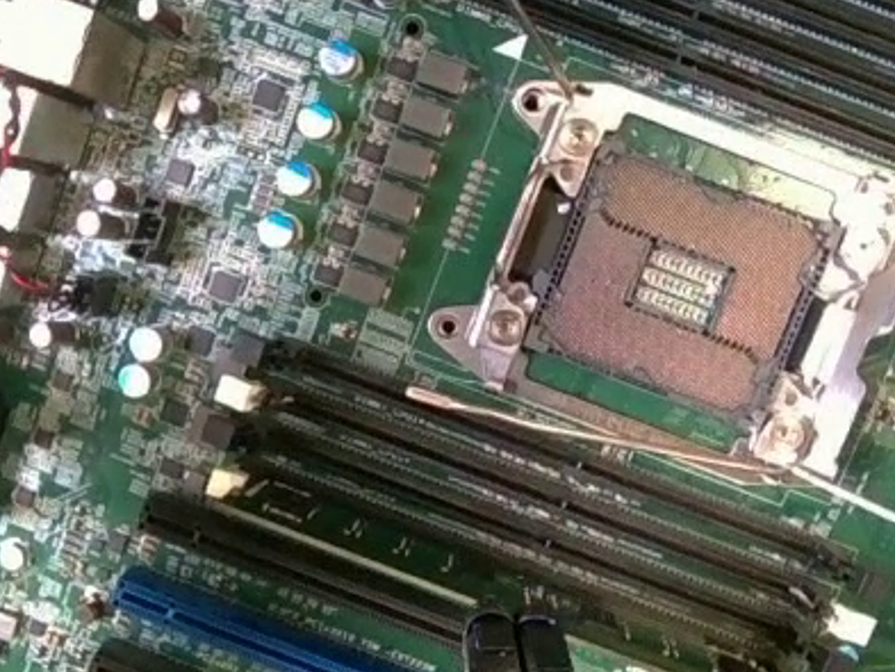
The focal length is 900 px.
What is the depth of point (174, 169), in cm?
21.4
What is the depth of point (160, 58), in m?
0.213
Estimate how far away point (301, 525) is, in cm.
19.4
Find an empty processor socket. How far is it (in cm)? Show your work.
Position in the image: (688, 279)
Edges: (561, 241), (798, 328)
Size in pixels = sqrt((798 - 561)^2 + (328 - 241)^2) = 252 px
Real size: about 5.9 cm
Distance from the camera = focal length * real size / size in pixels = 900 * 5.9 / 252 = 21.1 cm
